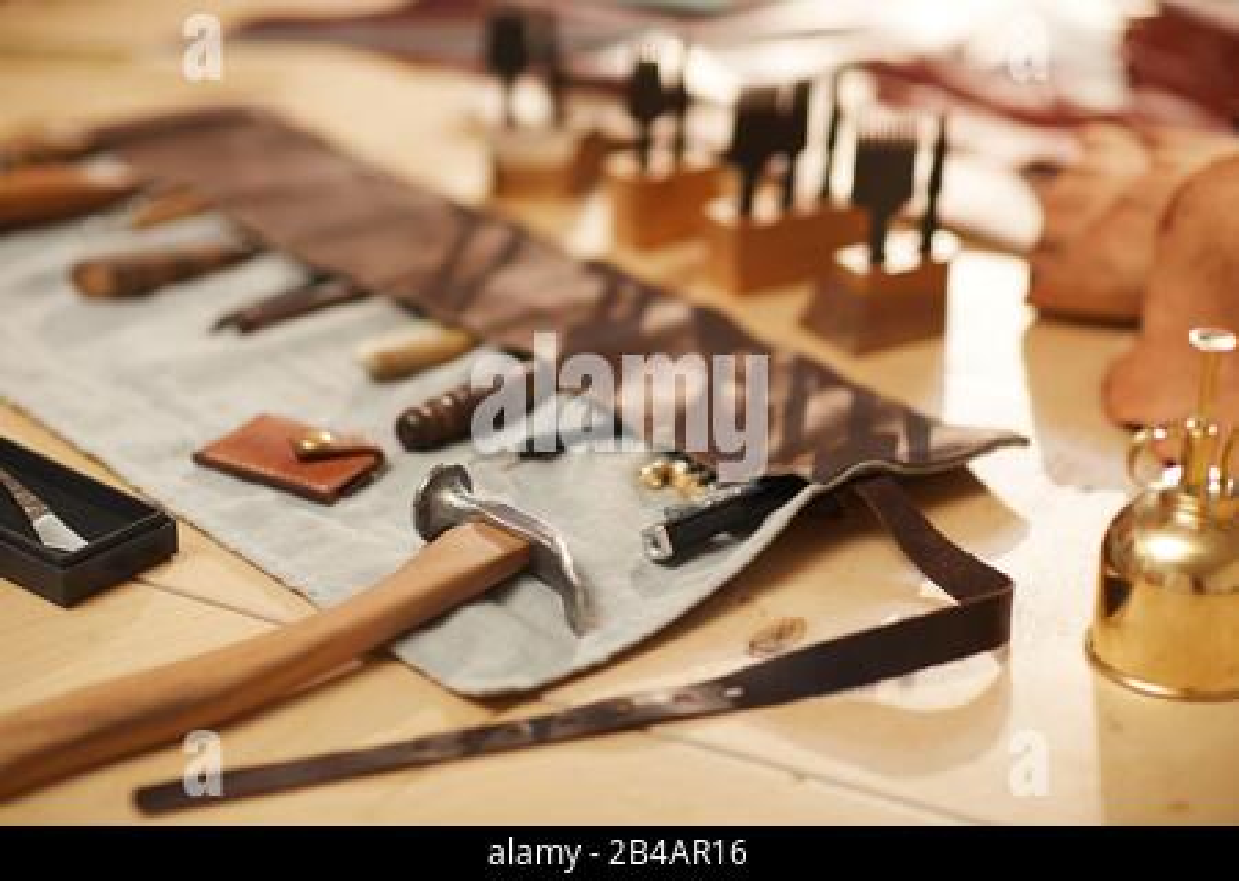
Q: In this picture, how far from the camera is the wooden tool block near [775, 243]? No need to be exact.
A: The picture puts the wooden tool block near [775, 243] at a depth of 134 centimetres.
Q: How much is the distance from the wooden tool block near [775, 243] to the wooden-handled tool near [155, 268]? No need to be exact.
A: The actual distance between the wooden tool block near [775, 243] and the wooden-handled tool near [155, 268] is close to 34 centimetres.
Q: What is the depth value of the wooden-handled tool near [155, 268]? No need to be exact.
A: The scene depth at the wooden-handled tool near [155, 268] is 132 centimetres.
Q: What's the straight distance from the brown leather card holder near [290, 466] over to the metal hammer head near [541, 538]? No need to be exact.
A: The distance separating the brown leather card holder near [290, 466] and the metal hammer head near [541, 538] is roughly 15 centimetres.
Q: Estimate the camera's range to the brown leather card holder. No need to be exact.
A: The brown leather card holder sits 111 centimetres from the camera.
Q: please estimate depth for the metal hammer head
No need to be exact.
A: Relative to the camera, the metal hammer head sits at a depth of 102 centimetres.
Q: Give an estimate of the distance between the point at [849, 692] and the point at [967, 664]. No need to be exact.
A: The direct distance between the point at [849, 692] and the point at [967, 664] works out to 5 centimetres.
